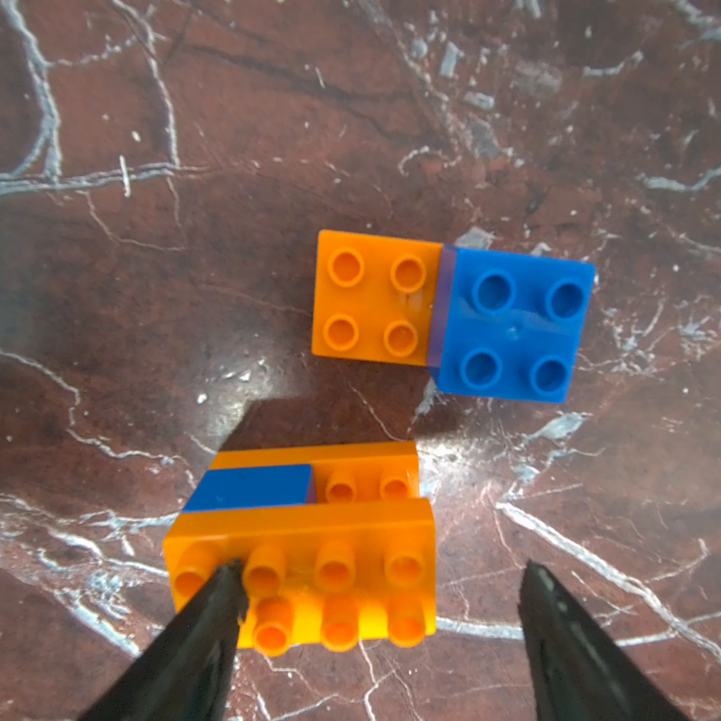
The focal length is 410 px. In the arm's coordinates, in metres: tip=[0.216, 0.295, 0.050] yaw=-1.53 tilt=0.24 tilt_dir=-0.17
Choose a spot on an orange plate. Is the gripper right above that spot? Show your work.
Orange plate: pixel (359, 471)
Where the gripper would land: (381, 581)
Gap right in the picture: about -0.006 m
Gap up in the picture: about 0.011 m
Picture right, in the arm's axes = (cos(yaw), sin(yaw)) = (cos(-1.53), sin(-1.53)) = (0.041, -0.999)
Picture up, in the arm's axes = (-sin(yaw), cos(yaw)) = (0.999, 0.041)
Move = gap right * picture right + gap up * picture up = -0.006 * (0.041, -0.999) + 0.011 * (0.999, 0.041) = (0.011, 0.006) m
Target = tip + move = (0.216, 0.295) + (0.011, 0.006) = (0.227, 0.301) m
Distance to move = sqrt(0.011^2 + 0.006^2) = 0.013 m
Lined up (within 0.02 m)? 0.013 < 0.02, so yes
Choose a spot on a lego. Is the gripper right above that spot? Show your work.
Lego: pixel (375, 274)
Where the gripper would land: (381, 581)
Gap right in the picture: about -0.001 m
Gap up in the picture: about 0.065 m
Picture right, in the arm's axes = (cos(yaw), sin(yaw)) = (cos(-1.53), sin(-1.53)) = (0.041, -0.999)
Picture up, in the arm's axes = (-sin(yaw), cos(yaw)) = (0.999, 0.041)
Move = gap right * picture right + gap up * picture up = -0.001 * (0.041, -0.999) + 0.065 * (0.999, 0.041) = (0.065, 0.004) m
Target = tip + move = (0.216, 0.295) + (0.065, 0.004) = (0.281, 0.299) m
Distance to move = sqrt(0.065^2 + 0.004^2) = 0.065 m
Lined up (within 0.02 m)? 0.065 >= 0.02, so no
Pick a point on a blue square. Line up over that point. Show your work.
Blue square: pixel (511, 313)
Where the gripper would land: (381, 581)
Gap right in the picture: about 0.029 m
Gap up in the picture: about 0.058 m
Picture right, in the arm's axes = (cos(yaw), sin(yaw)) = (cos(-1.53), sin(-1.53)) = (0.041, -0.999)
Picture up, in the arm's axes = (-sin(yaw), cos(yaw)) = (0.999, 0.041)
Move = gap right * picture right + gap up * picture up = 0.029 * (0.041, -0.999) + 0.058 * (0.999, 0.041) = (0.059, -0.027) m
Target = tip + move = (0.216, 0.295) + (0.059, -0.027) = (0.275, 0.268) m
Distance to move = sqrt(0.059^2 + (-0.027)^2) = 0.065 m
Already lined up (within 0.02 m)? 0.065 >= 0.02, so no
